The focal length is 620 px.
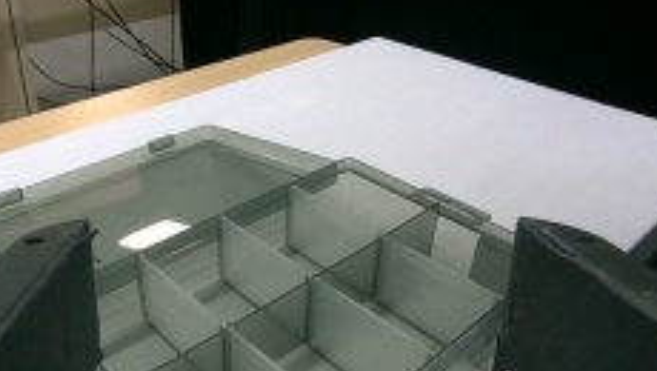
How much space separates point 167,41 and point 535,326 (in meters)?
2.066

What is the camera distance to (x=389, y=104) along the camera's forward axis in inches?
21.76

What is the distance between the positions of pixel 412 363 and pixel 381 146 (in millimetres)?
255

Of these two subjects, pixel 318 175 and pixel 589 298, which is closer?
pixel 589 298

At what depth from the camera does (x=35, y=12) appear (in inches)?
64.86

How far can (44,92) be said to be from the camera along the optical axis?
6.942ft

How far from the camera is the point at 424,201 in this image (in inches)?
13.37

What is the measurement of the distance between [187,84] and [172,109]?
11.2 cm

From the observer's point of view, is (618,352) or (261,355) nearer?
(618,352)

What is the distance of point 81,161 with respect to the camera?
426 mm

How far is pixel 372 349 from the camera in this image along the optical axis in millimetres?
258

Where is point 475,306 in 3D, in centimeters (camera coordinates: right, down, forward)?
(6.2, 5.2, 27.4)

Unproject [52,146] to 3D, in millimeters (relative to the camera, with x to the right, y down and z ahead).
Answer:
(-205, -29, 442)

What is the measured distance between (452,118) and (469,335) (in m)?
0.312

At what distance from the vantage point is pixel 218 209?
384 millimetres

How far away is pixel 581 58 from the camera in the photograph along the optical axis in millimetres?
1091

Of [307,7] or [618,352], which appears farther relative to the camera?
[307,7]

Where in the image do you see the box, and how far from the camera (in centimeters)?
(249,286), 30.5 centimeters
